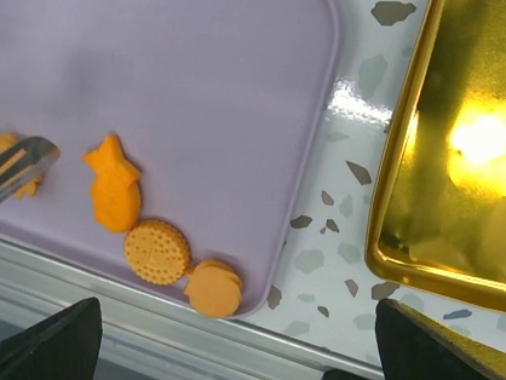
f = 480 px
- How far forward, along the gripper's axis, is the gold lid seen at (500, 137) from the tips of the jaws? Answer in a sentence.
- Along where the gripper points, the separation between its tips and the gold lid seen at (500, 137) is 11.0 cm.
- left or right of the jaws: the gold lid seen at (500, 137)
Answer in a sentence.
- To grasp the gold lid seen at (500, 137), the jaws have to slide right.
